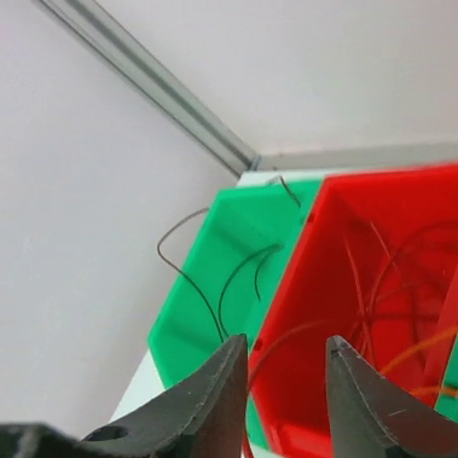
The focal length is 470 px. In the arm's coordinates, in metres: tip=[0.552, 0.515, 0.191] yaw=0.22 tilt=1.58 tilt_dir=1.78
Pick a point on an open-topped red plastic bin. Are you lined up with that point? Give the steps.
Open-topped red plastic bin: pixel (393, 238)
Going straight down, the gripper lands at: (413, 434)
Offset right in the image ≈ -0.007 m
Offset up in the image ≈ 0.154 m
Image right, in the arm's axes = (cos(yaw), sin(yaw)) = (cos(0.22), sin(0.22)) = (0.976, 0.218)
Image up, in the arm's axes = (-sin(yaw), cos(yaw)) = (-0.218, 0.976)
Move = offset right * image right + offset up * image up = -0.007 * (0.976, 0.218) + 0.154 * (-0.218, 0.976) = (-0.040, 0.149) m
Goal = tip + move = (0.552, 0.515) + (-0.040, 0.149) = (0.512, 0.664) m
Length of the move = sqrt((-0.040)^2 + 0.149^2) = 0.154 m
Lined up (within 0.02 m)? 0.154 >= 0.02, so no
